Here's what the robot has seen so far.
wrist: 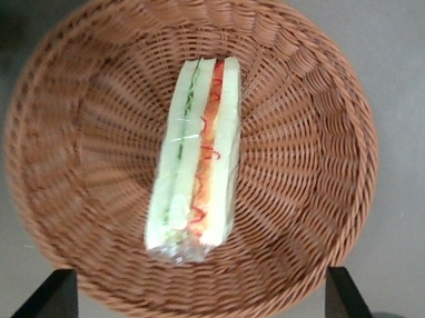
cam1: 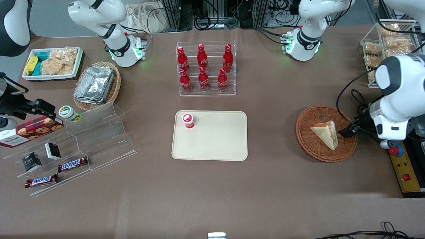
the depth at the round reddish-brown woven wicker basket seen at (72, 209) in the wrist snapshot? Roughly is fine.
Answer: 374 mm.
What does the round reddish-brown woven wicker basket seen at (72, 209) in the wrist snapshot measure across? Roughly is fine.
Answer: Around 288 mm, I'd say.
